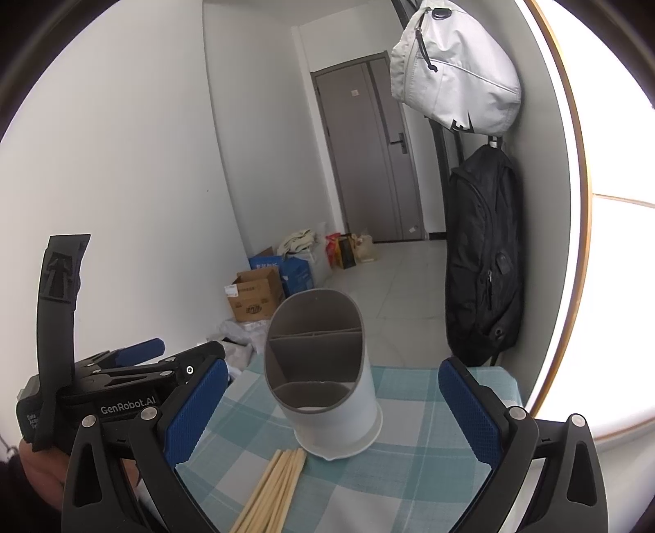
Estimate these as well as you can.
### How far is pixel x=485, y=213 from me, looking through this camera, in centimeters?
about 35.7cm

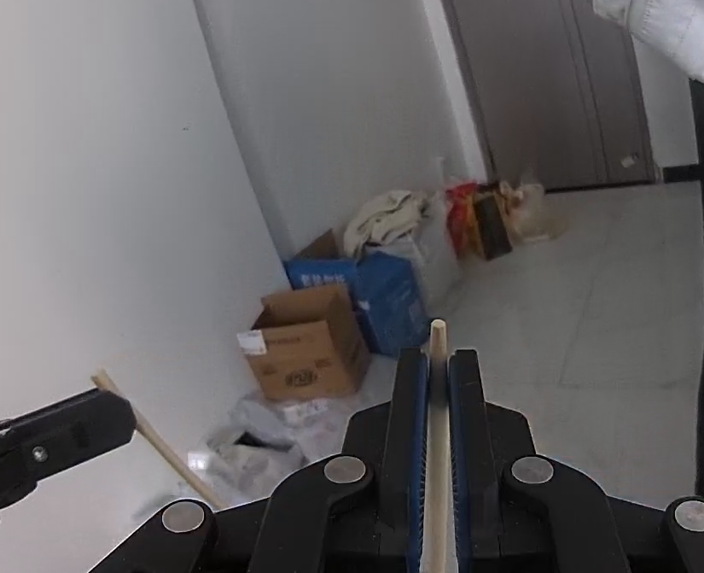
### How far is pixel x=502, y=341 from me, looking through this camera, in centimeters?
about 150.3cm

